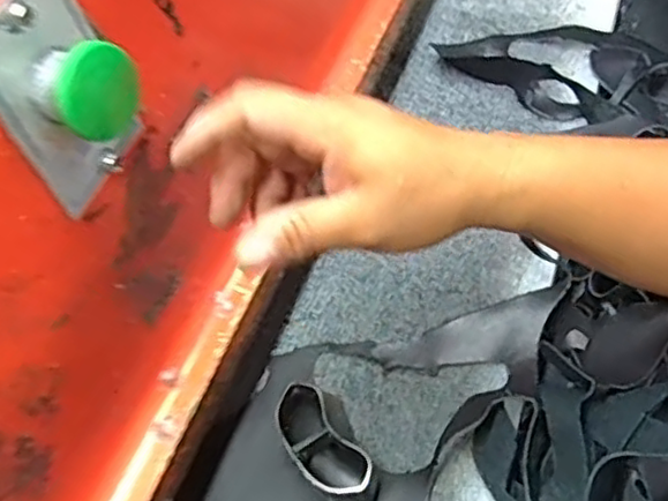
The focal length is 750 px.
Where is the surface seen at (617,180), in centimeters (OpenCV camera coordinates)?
(13.3, -3.3, 33.3)

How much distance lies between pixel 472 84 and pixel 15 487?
462 mm

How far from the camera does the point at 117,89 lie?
0.332 meters

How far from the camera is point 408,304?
20.81 inches

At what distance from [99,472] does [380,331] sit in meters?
0.195

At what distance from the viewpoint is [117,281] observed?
393mm

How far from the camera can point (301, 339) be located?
0.526 meters

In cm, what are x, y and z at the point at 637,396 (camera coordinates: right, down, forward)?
(18.9, 9.1, 43.9)

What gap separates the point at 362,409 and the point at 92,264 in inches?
7.69

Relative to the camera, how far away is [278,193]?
1.257 feet

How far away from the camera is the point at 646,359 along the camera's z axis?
46.0cm

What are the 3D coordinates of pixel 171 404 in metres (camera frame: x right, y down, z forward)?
(-0.085, 0.085, 0.434)

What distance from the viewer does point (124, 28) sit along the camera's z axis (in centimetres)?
36.3

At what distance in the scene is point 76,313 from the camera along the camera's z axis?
369 millimetres

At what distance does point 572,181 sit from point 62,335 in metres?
0.240

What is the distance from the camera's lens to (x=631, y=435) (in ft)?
1.408
